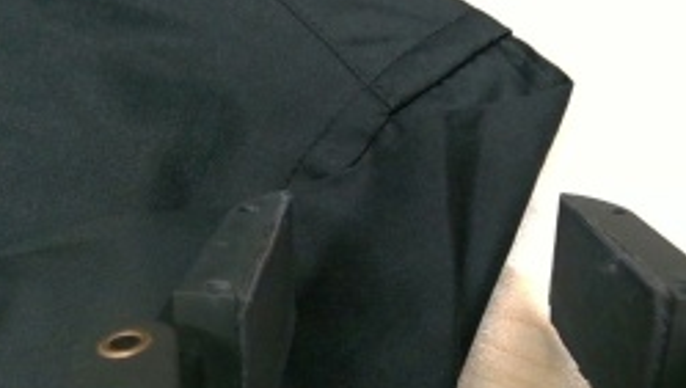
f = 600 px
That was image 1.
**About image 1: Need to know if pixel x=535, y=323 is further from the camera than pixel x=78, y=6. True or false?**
false

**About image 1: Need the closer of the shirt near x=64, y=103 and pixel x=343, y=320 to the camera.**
pixel x=343, y=320

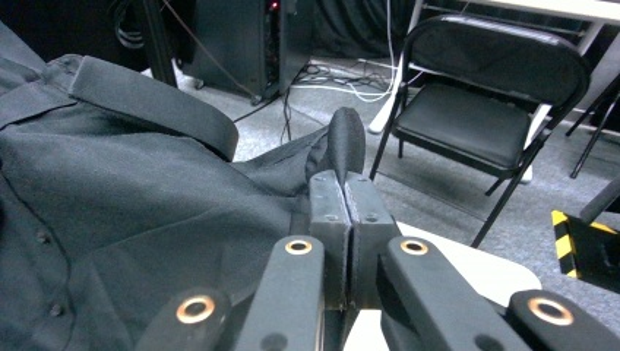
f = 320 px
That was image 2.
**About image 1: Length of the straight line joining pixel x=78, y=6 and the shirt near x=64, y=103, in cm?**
2.6 cm

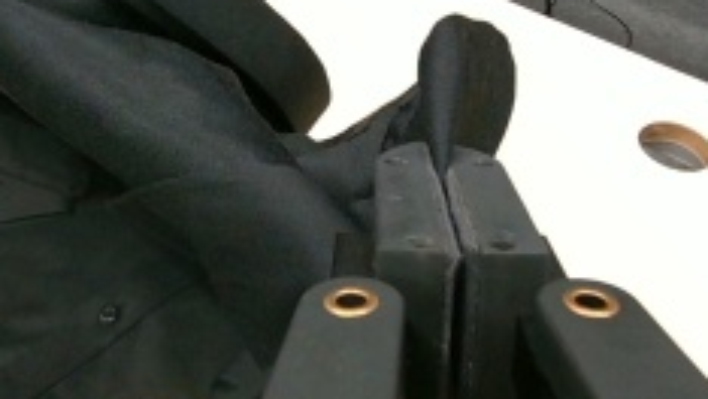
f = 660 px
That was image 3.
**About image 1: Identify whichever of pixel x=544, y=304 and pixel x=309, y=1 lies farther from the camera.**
pixel x=309, y=1

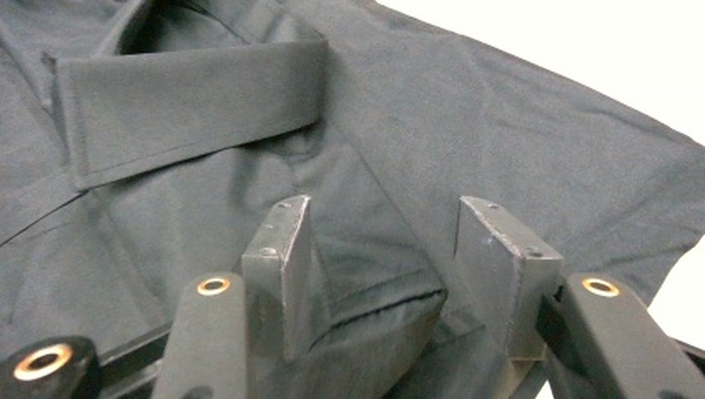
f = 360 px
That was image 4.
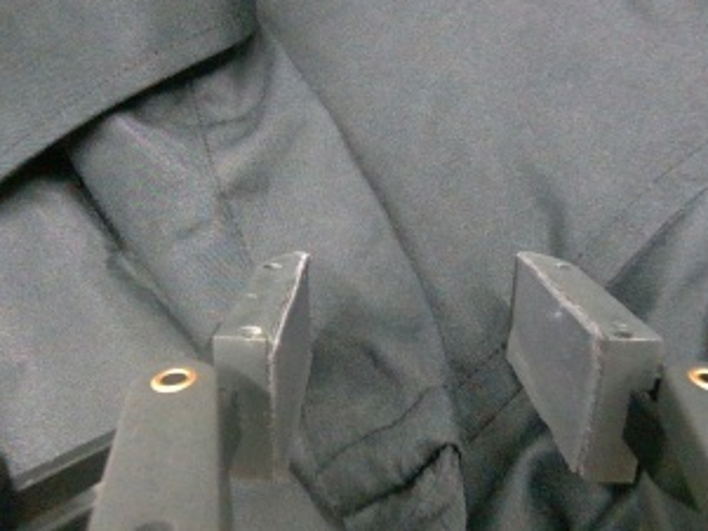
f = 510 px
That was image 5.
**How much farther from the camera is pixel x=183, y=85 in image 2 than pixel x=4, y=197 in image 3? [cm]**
152.1 cm

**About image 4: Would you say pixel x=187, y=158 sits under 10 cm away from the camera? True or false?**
false

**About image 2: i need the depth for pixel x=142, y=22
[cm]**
138.1 cm

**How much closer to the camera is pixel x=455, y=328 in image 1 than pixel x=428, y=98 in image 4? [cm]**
9.7 cm

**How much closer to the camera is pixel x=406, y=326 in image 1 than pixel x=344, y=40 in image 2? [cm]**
198.1 cm

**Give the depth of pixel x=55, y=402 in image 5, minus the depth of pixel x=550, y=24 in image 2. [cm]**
-127.6 cm

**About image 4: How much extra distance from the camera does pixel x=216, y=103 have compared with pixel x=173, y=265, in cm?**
2.6 cm

